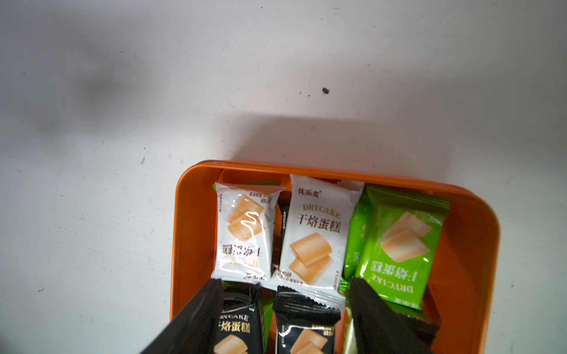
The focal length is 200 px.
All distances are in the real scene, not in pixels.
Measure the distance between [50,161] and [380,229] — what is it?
331 mm

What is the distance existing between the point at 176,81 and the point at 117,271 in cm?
19.4

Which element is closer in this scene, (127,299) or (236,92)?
(236,92)

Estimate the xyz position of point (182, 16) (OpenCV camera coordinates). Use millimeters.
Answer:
(-93, -136, 182)

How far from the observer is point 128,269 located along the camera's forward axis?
207mm

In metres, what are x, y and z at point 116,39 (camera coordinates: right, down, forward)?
(-0.163, -0.124, 0.194)

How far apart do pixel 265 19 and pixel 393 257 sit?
200 millimetres

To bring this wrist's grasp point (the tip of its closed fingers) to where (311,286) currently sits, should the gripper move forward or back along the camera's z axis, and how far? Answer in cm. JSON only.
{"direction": "forward", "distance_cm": 4.3}

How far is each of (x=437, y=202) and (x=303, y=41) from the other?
0.151 meters

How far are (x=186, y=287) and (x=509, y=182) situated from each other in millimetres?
249

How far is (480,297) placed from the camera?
0.110 m

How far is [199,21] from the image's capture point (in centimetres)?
18.0

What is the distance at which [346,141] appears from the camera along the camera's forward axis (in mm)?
165

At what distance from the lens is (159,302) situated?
0.204m

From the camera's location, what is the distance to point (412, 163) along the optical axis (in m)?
0.159

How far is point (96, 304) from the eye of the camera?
0.217 metres

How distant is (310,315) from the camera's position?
143mm

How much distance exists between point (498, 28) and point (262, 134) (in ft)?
0.621

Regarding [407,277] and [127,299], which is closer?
[407,277]

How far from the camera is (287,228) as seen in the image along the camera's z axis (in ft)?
0.457

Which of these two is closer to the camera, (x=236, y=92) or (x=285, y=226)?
(x=285, y=226)

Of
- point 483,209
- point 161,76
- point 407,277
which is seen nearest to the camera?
point 483,209

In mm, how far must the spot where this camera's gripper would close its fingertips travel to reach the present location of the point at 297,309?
65

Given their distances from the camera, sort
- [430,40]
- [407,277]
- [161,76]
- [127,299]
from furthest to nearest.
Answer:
[127,299]
[161,76]
[430,40]
[407,277]

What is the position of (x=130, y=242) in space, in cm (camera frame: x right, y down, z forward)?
(-15.9, 6.4, 20.5)

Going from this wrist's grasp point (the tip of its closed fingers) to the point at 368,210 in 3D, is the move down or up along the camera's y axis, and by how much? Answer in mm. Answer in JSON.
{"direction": "up", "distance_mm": 28}

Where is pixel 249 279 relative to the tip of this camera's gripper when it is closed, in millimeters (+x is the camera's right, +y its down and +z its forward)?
(-25, 20, 49)
